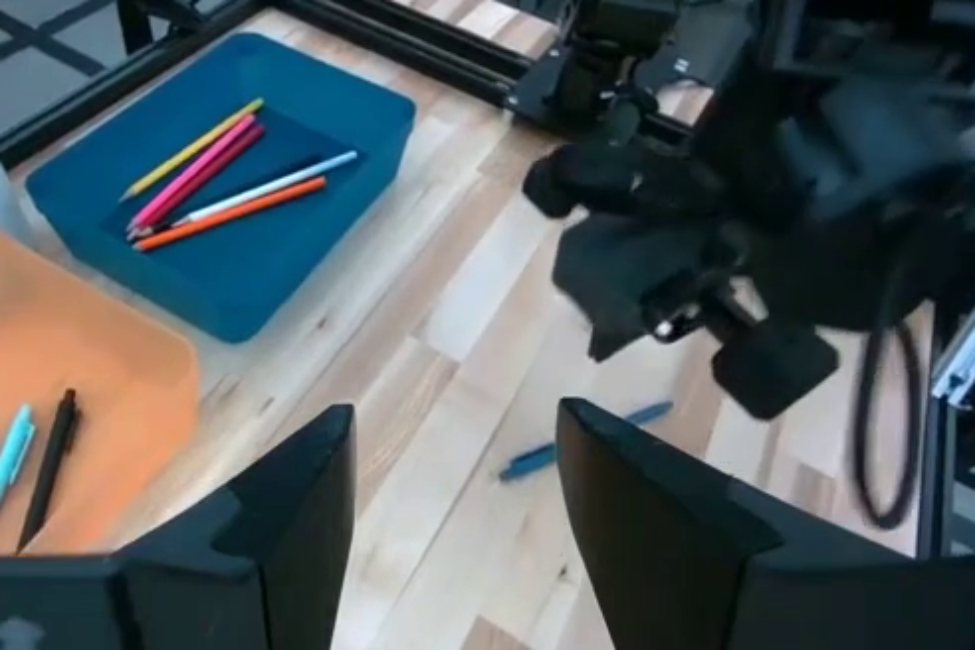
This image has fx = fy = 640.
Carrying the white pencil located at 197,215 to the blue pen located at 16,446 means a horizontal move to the left in the frame.
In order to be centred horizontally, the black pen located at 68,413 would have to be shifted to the right.
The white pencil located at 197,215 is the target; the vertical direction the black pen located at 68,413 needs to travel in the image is up.
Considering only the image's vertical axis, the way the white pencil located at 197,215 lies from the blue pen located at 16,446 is up.
